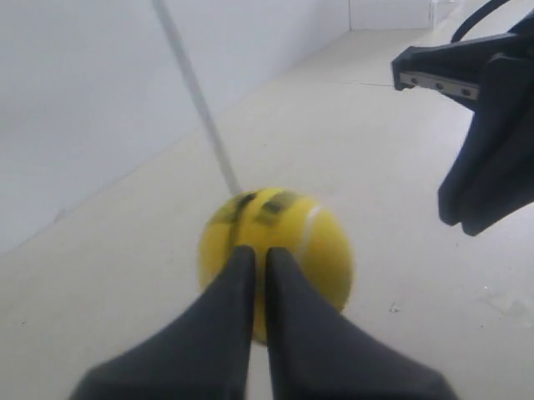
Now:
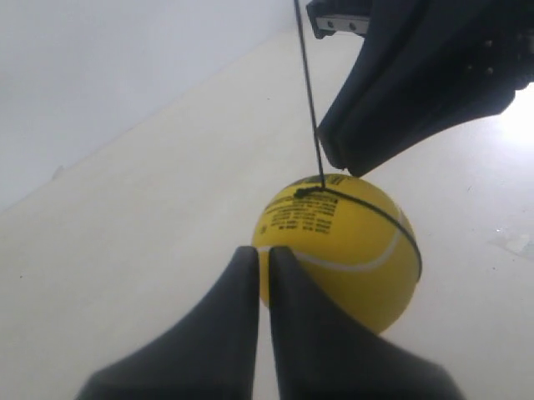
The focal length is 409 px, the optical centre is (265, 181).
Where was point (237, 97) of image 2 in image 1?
[236, 142]
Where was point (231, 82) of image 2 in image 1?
[230, 125]
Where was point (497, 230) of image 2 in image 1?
[485, 287]
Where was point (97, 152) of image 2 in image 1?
[98, 194]
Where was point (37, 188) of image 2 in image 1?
[39, 231]
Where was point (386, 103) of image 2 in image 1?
moved
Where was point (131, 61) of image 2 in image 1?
[135, 108]
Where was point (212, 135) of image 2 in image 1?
[211, 180]
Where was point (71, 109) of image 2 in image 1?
[75, 155]
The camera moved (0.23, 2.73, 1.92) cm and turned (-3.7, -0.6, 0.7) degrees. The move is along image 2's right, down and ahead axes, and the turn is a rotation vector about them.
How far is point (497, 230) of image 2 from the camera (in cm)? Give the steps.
Same point in image 1: (485, 287)
Lens distortion: small
Corrected for the turn = (485, 287) rotated by (3.7, 0.6, -0.7) degrees = (488, 257)
Shift in y = 257 - 230 = 27 px
Pixels from centre = 257 - 181 = 76 px
Depth = (focal length * move down - pixels from centre * move ahead) / shift = (409 * 2.73 - 76 * 1.92) / 27 = (1116.57 - 145.92) / 27 = 970.65 / 27 = 35.9 cm
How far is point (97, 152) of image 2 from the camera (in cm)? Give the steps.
Same point in image 1: (98, 194)
Lens distortion: small
Corrected for the turn = (98, 194) rotated by (3.7, 0.6, -0.7) degrees = (103, 170)
Shift in y = 170 - 152 = 18 px
Pixels from centre = 170 - 181 = -11 px
Depth = (focal length * move down - pixels from centre * move ahead) / shift = (409 * 2.73 - (-11) * 1.92) / 18 = (1116.57 - (-21.12)) / 18 = 1137.69 / 18 = 63.2 cm
